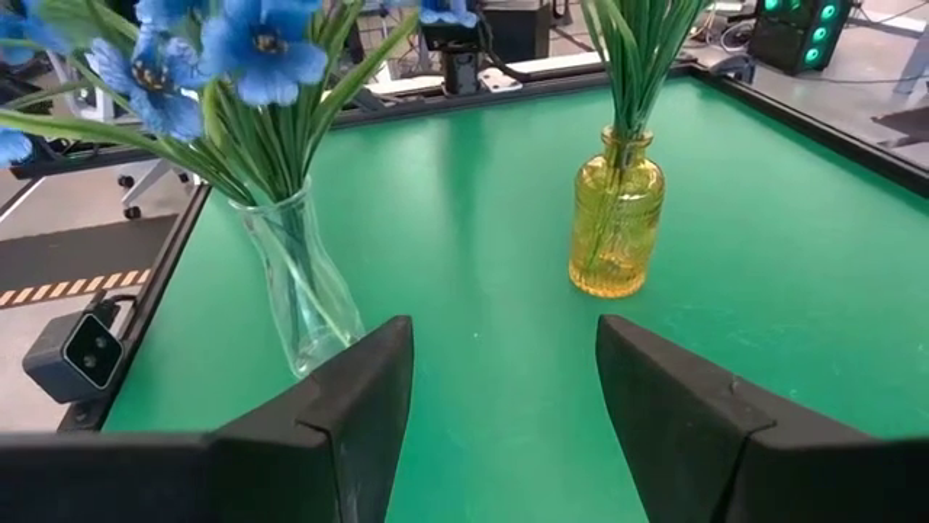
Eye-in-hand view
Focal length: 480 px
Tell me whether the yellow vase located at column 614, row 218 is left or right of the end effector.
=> right
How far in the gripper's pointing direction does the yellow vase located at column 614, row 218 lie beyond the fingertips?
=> 23.3 centimeters
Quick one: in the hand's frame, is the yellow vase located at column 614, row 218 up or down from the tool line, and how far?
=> down 3.5 centimeters
